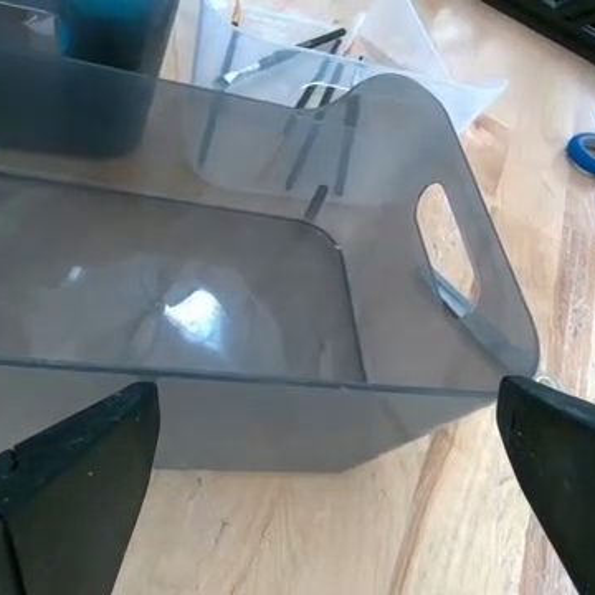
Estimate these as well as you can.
In this image, is the grey tray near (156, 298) less than 200 millimeters from the tips of the fingers? Answer yes or no.
Answer:
Yes.
